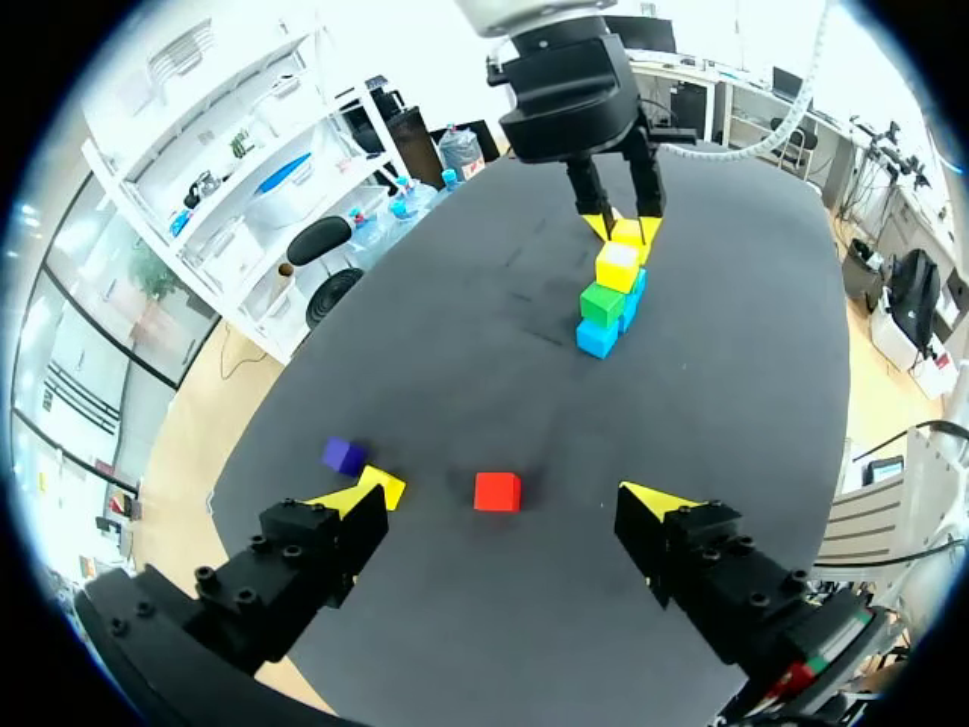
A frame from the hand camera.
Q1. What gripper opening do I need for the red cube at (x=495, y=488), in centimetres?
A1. That'd be about 3.4 centimetres.

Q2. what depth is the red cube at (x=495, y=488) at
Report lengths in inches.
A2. I'd say 9.2 inches.

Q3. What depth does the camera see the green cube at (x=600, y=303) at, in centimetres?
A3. The depth is 25.8 centimetres.

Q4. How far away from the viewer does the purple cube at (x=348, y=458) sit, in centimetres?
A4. The depth is 28.3 centimetres.

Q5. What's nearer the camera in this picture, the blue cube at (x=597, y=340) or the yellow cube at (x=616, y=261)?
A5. Going with the yellow cube.

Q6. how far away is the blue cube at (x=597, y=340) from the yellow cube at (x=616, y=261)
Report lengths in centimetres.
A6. approx 7.4 centimetres

